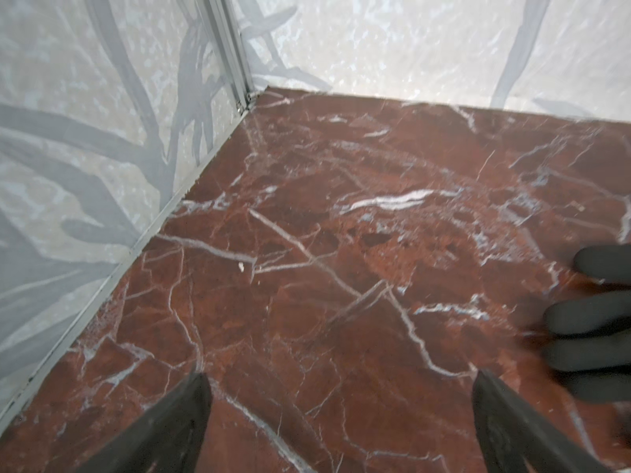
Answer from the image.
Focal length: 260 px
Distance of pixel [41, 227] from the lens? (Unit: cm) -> 23.9
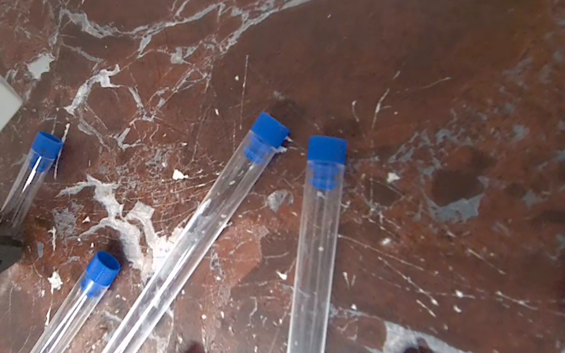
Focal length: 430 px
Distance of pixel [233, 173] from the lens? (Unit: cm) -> 20.4
